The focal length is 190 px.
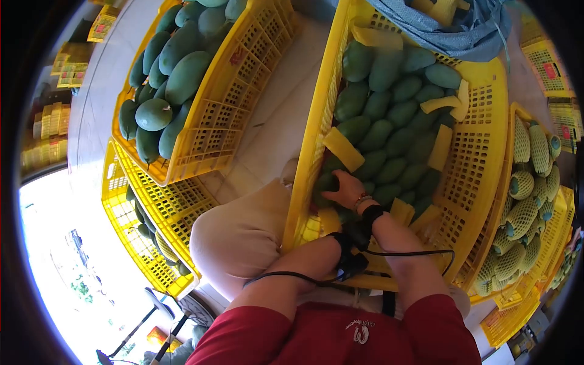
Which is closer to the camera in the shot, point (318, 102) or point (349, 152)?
point (318, 102)

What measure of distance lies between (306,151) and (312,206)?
33.2 centimetres

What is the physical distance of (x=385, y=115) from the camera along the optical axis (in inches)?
18.12

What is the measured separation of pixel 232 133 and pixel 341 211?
413mm

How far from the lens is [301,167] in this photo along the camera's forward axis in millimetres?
287

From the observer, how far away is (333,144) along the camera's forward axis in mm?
445

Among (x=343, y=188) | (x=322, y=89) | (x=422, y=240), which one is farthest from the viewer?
(x=422, y=240)

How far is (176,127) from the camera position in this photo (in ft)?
1.059

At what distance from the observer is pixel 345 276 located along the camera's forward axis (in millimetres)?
308

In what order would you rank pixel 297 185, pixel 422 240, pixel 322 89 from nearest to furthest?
1. pixel 322 89
2. pixel 297 185
3. pixel 422 240

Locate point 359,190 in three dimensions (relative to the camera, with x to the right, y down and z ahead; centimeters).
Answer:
(13.1, 1.6, 43.8)

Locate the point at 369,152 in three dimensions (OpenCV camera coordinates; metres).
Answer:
(0.179, -0.087, 0.494)

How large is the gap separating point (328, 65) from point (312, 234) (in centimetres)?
38.9

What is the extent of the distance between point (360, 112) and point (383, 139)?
97 mm

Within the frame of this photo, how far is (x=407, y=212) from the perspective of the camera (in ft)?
1.546

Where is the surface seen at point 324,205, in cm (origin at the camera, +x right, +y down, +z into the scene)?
(6.1, 6.8, 57.9)

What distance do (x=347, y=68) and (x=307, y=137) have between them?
0.258 meters

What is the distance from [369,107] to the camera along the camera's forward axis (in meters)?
0.456

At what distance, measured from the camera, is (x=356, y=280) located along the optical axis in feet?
1.012

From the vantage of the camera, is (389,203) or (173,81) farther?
(389,203)

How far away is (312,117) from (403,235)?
237mm

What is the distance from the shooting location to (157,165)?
368mm
